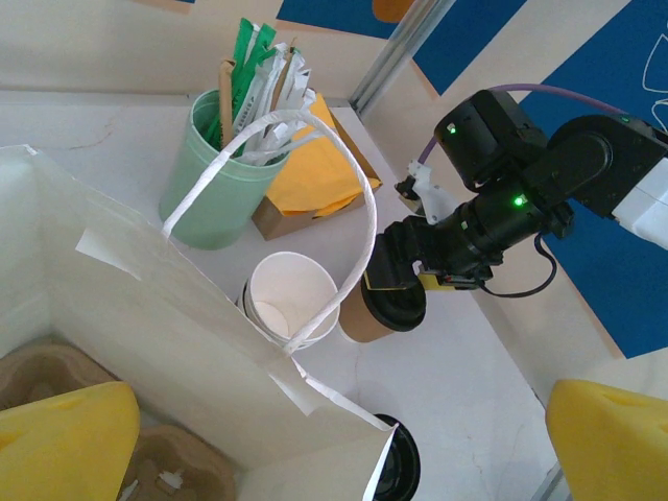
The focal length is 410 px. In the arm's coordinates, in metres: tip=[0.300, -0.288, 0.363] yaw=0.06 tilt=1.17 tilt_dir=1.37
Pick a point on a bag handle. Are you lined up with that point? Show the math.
Bag handle: at (284, 115)
Going straight down, the gripper lands: below the image
Gap right in the image ≈ -0.013 m
Gap up in the image ≈ 0.129 m
Image right, in the arm's axes = (cos(yaw), sin(yaw)) = (cos(0.06), sin(0.06)) = (0.998, 0.060)
Image up, in the arm's axes = (-sin(yaw), cos(yaw)) = (-0.060, 0.998)
Move = gap right × image right + gap up × image up = -0.013 × (0.998, 0.060) + 0.129 × (-0.060, 0.998) = (-0.021, 0.128) m
Target = tip + move = (0.300, -0.288) + (-0.021, 0.128) = (0.279, -0.160) m
Distance to move = √((-0.021)² + 0.128²) = 0.130 m
Lined up (within 0.02 m)? 0.130 ≥ 0.02, so no
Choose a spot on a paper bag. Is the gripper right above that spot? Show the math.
Paper bag: at (91, 276)
Going straight down, the gripper lands: below the image
Gap right in the image ≈ -0.074 m
Gap up in the image ≈ 0.105 m
Image right, in the arm's axes = (cos(yaw), sin(yaw)) = (cos(0.06), sin(0.06)) = (0.998, 0.060)
Image up, in the arm's axes = (-sin(yaw), cos(yaw)) = (-0.060, 0.998)
Move = gap right × image right + gap up × image up = -0.074 × (0.998, 0.060) + 0.105 × (-0.060, 0.998) = (-0.080, 0.100) m
Target = tip + move = (0.300, -0.288) + (-0.080, 0.100) = (0.220, -0.188) m
Distance to move = √((-0.080)² + 0.100²) = 0.128 m
Lined up (within 0.02 m)? 0.128 ≥ 0.02, so no
